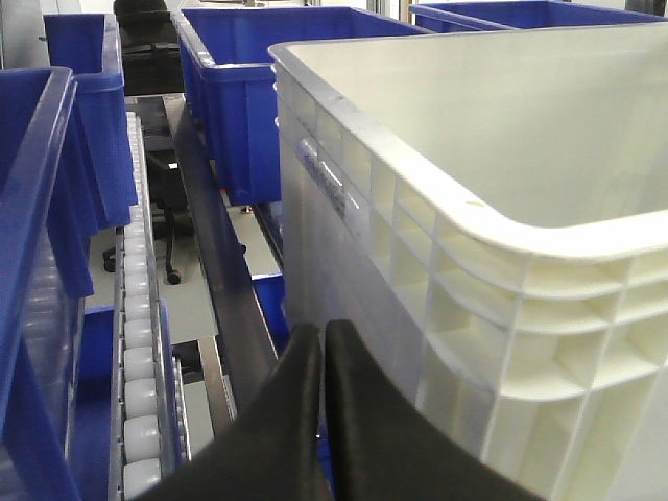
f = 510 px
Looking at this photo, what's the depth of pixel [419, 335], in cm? approximately 17.9 cm
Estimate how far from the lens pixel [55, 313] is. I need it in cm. approximately 34.6 cm
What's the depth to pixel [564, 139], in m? approximately 0.451 m
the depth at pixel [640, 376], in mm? approximately 152 mm
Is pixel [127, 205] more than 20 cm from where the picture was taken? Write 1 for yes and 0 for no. 1
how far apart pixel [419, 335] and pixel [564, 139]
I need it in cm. approximately 34.4 cm
